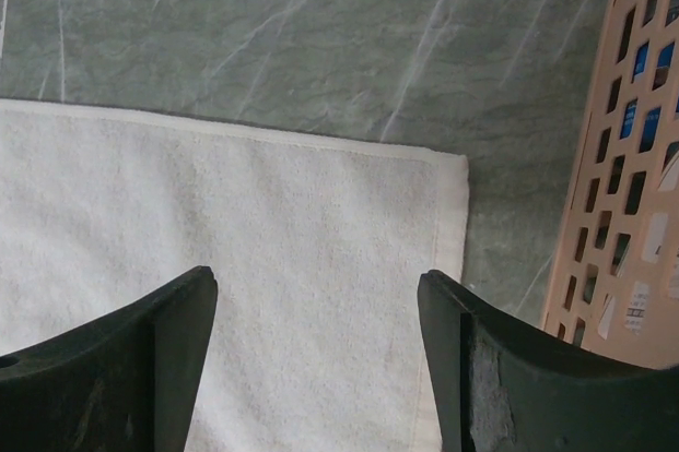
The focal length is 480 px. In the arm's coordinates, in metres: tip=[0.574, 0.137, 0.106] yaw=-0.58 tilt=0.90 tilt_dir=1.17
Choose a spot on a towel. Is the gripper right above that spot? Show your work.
Towel: at (44, 205)
Going straight down, the gripper lands at: (365, 257)
Error right in the picture ≈ -0.194 m
Error up in the picture ≈ 0.028 m
Picture right, in the arm's axes = (cos(yaw), sin(yaw)) = (cos(-0.58), sin(-0.58)) = (0.836, -0.548)
Picture up, in the arm's axes = (-sin(yaw), cos(yaw)) = (0.548, 0.836)
Move = error right × picture right + error up × picture up = -0.194 × (0.836, -0.548) + 0.028 × (0.548, 0.836) = (-0.147, 0.130) m
Target = tip + move = (0.574, 0.137) + (-0.147, 0.130) = (0.427, 0.267) m
Length of the move = √((-0.147)² + 0.130²) = 0.196 m
Lined up (within 0.02 m)? 0.196 ≥ 0.02, so no
